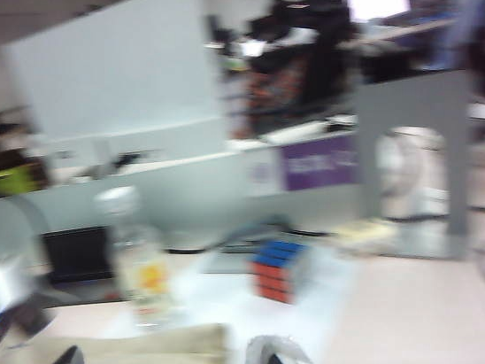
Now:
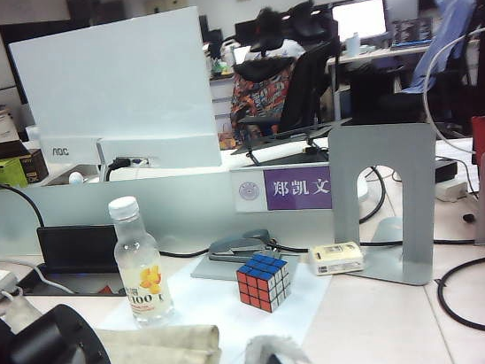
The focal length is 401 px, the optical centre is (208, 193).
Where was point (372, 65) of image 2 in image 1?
[392, 46]
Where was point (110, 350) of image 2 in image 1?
[107, 362]
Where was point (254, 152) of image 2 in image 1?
[268, 135]
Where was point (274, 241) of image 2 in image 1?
[294, 226]
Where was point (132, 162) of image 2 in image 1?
[138, 158]
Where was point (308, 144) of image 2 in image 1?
[329, 122]
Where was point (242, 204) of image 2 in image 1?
[257, 188]
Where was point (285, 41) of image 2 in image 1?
[301, 30]
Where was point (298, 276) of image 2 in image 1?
[321, 262]
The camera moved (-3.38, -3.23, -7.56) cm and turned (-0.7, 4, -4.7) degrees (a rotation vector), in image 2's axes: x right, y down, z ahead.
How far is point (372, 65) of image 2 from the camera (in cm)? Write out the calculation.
Match in image 1: (392, 46)
Lens distortion: small
Without the rotation = (392, 46) rotated by (0.7, -4, 4.7) degrees = (371, 59)
Parallax in y = 59 − 65 = -6 px, too small to triangulate
Depth ≈ 365.4 cm
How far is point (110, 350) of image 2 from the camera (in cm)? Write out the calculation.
Match in image 1: (107, 362)
Lens distortion: small
Without the rotation = (107, 362) rotated by (0.7, -4, 4.7) degrees = (64, 350)
Parallax in x = 64 − 110 = -46 px
Pixels from centre = 64 − 208 = -144 px
Depth = (focal length × move right − pixels from centre × move ahead) ÷ parallax = (401 × (-3.38) − (-144) × (-7.56)) ÷ (-46) = (-1355.38 − 1088.64) ÷ (-46) = -2444.02 ÷ (-46) = 53.1 cm
